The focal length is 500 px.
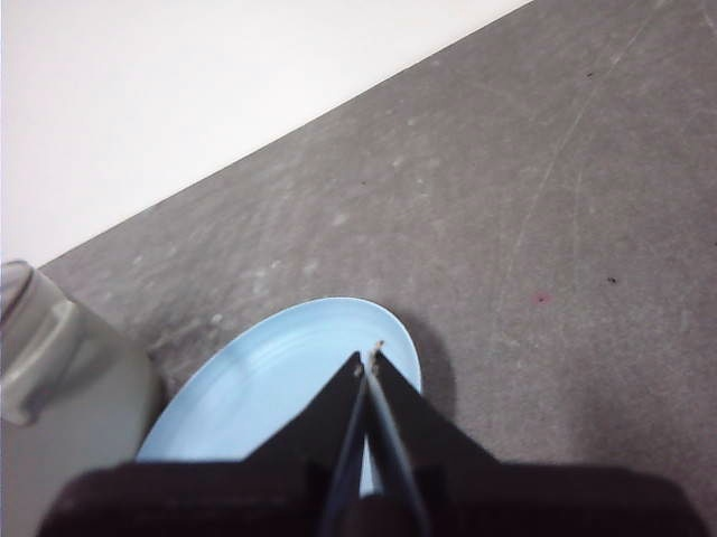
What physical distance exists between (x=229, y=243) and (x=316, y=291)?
0.684ft

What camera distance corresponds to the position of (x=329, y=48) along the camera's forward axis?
2.313ft

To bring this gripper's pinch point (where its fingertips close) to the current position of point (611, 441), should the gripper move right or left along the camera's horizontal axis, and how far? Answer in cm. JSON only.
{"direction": "right", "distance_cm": 10.1}

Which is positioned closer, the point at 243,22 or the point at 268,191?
the point at 268,191

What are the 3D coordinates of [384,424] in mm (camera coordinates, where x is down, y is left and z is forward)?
(29, -3, 94)

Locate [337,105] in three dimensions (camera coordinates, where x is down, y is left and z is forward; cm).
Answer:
(-24.1, 4.4, 75.3)

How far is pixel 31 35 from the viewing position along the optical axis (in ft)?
2.316

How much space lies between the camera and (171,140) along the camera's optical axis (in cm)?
80.2

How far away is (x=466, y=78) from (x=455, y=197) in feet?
0.760

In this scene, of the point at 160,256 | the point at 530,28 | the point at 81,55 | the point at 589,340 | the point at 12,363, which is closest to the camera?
the point at 589,340

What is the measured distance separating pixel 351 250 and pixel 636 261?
0.223 meters

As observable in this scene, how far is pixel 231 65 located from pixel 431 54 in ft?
0.934

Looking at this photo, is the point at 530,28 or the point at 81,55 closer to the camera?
the point at 530,28

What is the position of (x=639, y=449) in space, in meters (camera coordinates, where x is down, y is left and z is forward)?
(0.073, -0.108, 0.202)

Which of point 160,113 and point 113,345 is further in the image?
point 160,113

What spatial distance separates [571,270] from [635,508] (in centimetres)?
25.0

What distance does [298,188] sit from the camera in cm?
59.0

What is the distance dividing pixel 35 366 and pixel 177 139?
0.611 metres

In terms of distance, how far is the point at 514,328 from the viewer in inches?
10.92

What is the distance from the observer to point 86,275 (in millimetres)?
768

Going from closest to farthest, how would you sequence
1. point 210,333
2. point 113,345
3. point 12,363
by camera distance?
point 12,363
point 113,345
point 210,333

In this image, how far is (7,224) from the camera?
3.016 ft

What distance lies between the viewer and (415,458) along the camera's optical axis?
0.260ft

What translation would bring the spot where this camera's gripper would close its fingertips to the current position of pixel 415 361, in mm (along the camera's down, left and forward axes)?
(24, -25, 131)

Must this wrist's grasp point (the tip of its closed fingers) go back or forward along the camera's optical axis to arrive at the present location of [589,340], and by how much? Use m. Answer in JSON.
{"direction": "forward", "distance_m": 0.115}

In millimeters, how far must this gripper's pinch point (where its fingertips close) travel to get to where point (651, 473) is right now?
135

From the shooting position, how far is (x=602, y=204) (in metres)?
0.311
